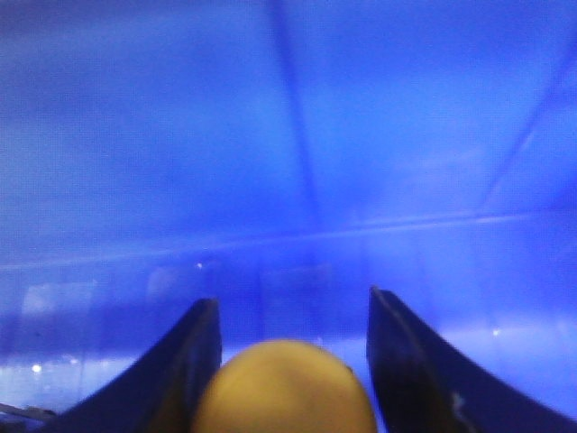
Measured from the camera, the yellow button at (x=284, y=389) is 9.4 cm away.
Looking through the camera, the spot at pixel (x=200, y=59) is about 10.4 cm away.
The blue box at (x=288, y=136) lies at roughly 13.2 cm from the camera.
The spot at pixel (x=394, y=107) lies at roughly 12.3 cm from the camera.
